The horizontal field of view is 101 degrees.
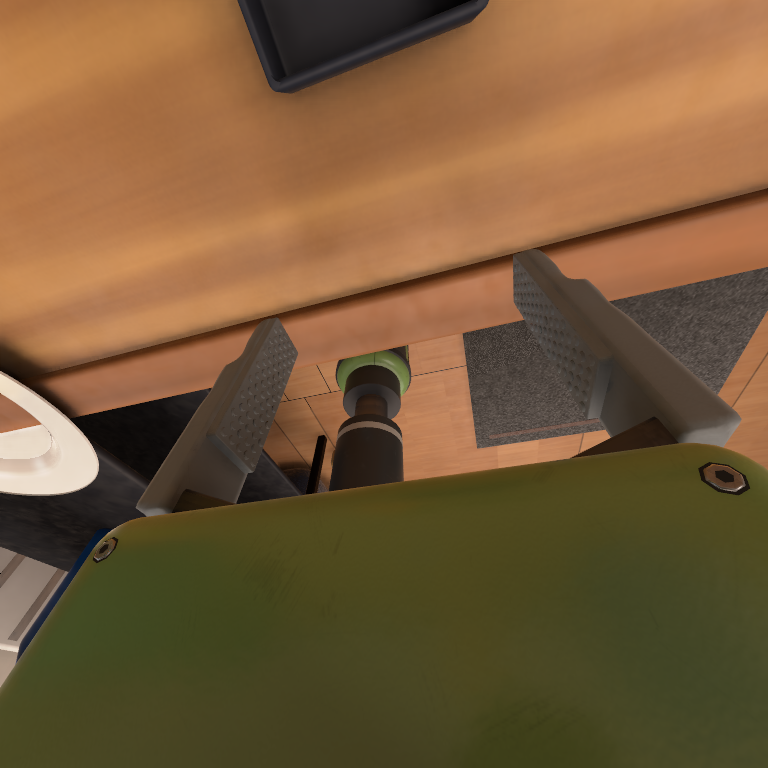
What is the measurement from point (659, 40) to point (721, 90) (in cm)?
3.6

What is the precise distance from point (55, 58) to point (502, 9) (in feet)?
0.572

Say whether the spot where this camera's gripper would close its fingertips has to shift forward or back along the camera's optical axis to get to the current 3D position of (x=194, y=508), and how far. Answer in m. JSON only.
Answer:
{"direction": "back", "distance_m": 0.064}

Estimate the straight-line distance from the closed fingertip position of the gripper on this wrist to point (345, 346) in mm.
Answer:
68

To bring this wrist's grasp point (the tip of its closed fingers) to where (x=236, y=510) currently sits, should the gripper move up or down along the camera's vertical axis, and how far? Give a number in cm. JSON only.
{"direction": "down", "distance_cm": 5.6}

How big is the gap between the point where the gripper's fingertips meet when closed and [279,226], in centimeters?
8.0

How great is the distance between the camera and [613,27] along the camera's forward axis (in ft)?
0.384

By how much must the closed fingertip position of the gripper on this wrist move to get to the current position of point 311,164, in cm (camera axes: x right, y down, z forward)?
(-3.8, -6.9, 0.4)

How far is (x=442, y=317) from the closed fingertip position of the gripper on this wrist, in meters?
0.055

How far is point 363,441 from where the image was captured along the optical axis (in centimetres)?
46.7

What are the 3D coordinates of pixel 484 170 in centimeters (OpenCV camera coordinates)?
(4.7, -10.0, 14.7)

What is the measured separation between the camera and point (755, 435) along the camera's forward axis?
64.85 inches

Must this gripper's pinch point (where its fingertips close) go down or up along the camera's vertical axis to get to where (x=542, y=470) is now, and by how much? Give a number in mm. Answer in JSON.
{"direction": "down", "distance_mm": 46}

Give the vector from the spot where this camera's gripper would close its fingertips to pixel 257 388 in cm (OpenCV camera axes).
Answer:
(-5.2, 3.5, -2.4)

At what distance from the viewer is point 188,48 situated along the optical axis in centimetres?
12.2

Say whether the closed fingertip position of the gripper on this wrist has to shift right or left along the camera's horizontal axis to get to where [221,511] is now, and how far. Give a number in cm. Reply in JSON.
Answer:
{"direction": "left", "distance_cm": 3.3}

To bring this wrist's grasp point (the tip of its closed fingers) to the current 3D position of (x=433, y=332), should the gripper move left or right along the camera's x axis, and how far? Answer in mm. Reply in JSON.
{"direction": "right", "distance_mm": 27}

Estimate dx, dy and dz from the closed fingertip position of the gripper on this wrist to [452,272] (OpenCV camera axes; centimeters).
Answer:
(3.4, -2.9, 3.3)

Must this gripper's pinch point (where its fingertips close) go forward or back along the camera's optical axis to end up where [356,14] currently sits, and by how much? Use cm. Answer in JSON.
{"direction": "back", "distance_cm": 2.8}

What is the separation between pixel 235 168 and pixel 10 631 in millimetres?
1757
